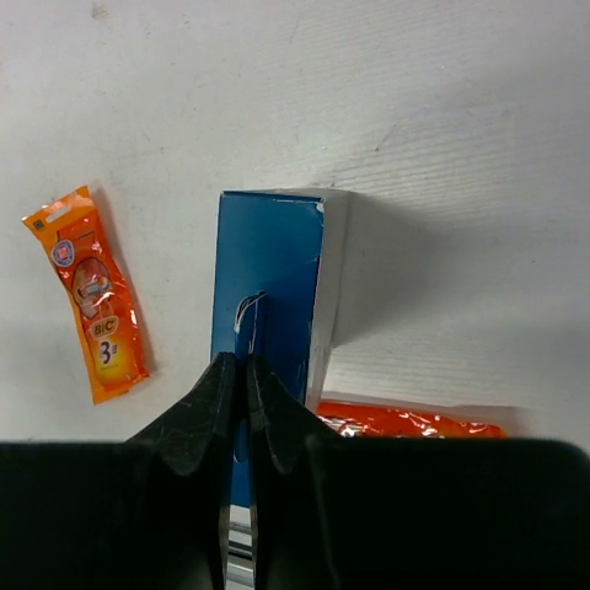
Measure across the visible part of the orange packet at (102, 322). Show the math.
Physical size: about 17.7 cm
Edge pixels: (55, 202), (128, 388)
Size in the image = sqrt((128 - 55)^2 + (388 - 202)^2) = 200 px
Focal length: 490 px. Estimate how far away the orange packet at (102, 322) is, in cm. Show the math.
Depth = focal length * physical size / size in the image = 490 * 17.7 / 200 = 43.4 cm
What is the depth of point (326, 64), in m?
0.32
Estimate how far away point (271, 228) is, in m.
0.15
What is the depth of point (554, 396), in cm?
28.4
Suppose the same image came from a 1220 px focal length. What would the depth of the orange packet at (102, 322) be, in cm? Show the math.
Depth = focal length * physical size / size in the image = 1220 * 17.7 / 200 = 108.0 cm
